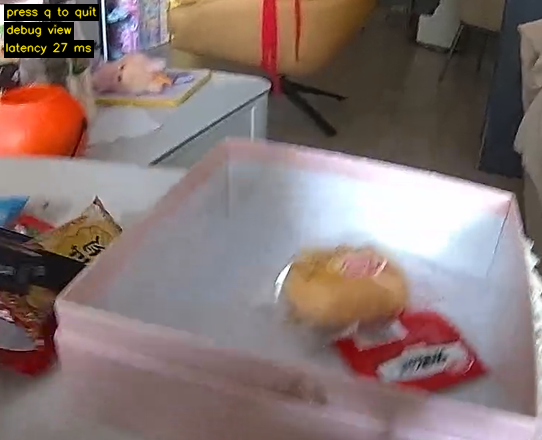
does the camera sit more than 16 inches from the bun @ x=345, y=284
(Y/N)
N
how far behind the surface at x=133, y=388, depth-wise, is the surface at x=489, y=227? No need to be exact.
Approximately 5 inches
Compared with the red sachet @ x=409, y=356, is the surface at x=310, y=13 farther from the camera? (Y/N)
Y
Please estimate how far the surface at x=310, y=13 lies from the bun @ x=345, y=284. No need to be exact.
Approximately 64 inches
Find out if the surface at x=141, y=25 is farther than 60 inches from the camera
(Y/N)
Y
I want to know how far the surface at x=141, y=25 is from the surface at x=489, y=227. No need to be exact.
Approximately 124 inches
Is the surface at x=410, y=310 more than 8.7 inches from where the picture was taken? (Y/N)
Y
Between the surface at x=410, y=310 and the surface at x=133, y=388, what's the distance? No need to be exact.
Approximately 7 inches
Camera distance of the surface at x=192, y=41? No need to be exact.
Approximately 71 inches
